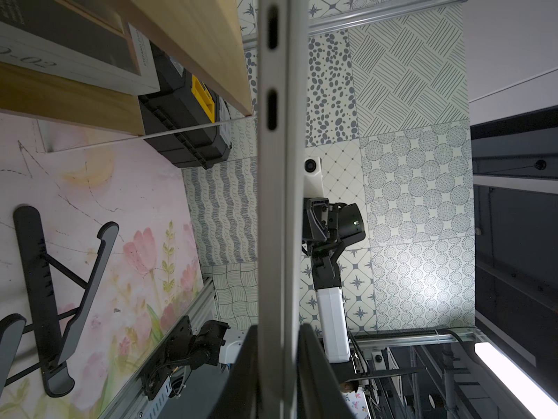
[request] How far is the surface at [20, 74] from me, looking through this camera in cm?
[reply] 20.2cm.
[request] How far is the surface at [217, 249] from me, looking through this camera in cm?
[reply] 87.5cm.
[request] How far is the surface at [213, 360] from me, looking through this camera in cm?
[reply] 56.8cm.
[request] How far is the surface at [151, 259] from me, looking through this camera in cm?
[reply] 57.9cm.
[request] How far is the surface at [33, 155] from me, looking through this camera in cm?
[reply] 34.9cm.
